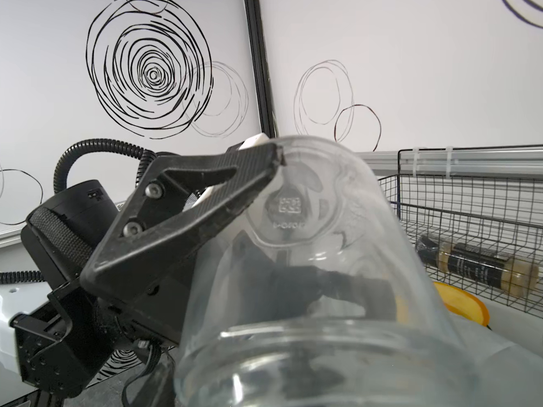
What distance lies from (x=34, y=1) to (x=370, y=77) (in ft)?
2.352

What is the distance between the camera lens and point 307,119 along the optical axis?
0.758 meters

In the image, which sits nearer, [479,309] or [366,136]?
[479,309]

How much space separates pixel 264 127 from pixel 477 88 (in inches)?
20.39

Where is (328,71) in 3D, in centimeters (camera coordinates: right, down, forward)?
(12.3, -27.8, 66.8)

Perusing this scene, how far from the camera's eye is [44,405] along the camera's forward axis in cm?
55.6

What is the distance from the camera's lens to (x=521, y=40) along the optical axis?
0.415 meters

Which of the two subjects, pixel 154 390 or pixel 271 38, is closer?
pixel 154 390

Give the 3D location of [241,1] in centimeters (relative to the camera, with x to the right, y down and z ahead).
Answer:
(-9.0, -52.7, 79.0)

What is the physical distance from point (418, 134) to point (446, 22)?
0.514ft

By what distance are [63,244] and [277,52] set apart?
2.494 feet

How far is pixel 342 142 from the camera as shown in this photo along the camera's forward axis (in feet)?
2.249

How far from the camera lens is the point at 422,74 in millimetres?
516

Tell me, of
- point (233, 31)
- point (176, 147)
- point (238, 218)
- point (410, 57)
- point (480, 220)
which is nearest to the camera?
point (238, 218)

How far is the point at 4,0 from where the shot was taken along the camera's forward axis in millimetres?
505

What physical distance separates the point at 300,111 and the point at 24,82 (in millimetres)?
653

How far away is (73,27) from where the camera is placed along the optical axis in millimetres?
576

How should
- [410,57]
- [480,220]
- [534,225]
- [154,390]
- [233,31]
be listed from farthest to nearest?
[233,31]
[410,57]
[480,220]
[534,225]
[154,390]

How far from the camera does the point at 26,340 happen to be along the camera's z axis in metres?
0.185

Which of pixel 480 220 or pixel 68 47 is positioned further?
pixel 68 47

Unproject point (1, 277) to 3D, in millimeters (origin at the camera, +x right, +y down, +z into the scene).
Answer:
(-250, 64, 217)

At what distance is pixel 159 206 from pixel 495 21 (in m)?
0.518

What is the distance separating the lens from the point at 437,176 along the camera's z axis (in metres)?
0.497
